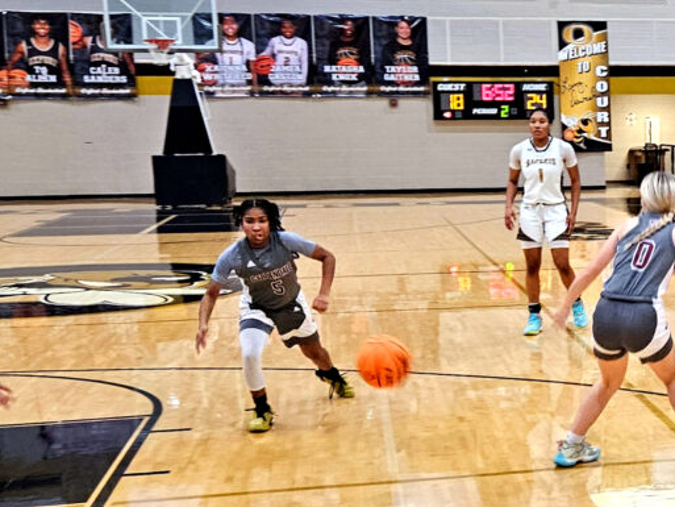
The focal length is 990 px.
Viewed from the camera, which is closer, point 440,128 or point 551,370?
point 551,370

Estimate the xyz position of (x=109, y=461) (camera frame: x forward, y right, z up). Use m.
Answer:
(4.98, -1.12, -1.03)

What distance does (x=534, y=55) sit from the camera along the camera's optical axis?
81.7ft

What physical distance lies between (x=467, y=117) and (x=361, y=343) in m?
18.3

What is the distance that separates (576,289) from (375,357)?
147cm

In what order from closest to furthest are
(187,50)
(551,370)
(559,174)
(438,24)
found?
(551,370), (559,174), (187,50), (438,24)

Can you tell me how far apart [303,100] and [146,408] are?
63.4 feet

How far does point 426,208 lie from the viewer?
2070 cm

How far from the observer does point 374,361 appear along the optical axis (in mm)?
5407

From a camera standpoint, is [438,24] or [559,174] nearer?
[559,174]

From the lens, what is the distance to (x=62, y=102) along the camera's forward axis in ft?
80.4

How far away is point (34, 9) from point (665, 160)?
16092 millimetres

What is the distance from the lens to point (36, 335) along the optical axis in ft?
27.7

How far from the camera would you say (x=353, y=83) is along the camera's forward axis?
2474 cm

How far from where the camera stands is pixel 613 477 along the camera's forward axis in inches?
173

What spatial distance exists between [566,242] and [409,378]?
6.81ft

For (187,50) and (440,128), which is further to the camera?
(440,128)

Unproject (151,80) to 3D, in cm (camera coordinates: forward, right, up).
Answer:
(2472, -453, 423)

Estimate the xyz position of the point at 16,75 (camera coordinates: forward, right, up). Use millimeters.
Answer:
(24197, -7608, 4227)

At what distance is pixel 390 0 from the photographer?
24.8 m

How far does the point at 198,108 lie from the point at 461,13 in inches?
315

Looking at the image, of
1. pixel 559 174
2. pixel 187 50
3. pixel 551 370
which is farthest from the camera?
pixel 187 50

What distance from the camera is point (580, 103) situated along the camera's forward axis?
2409cm
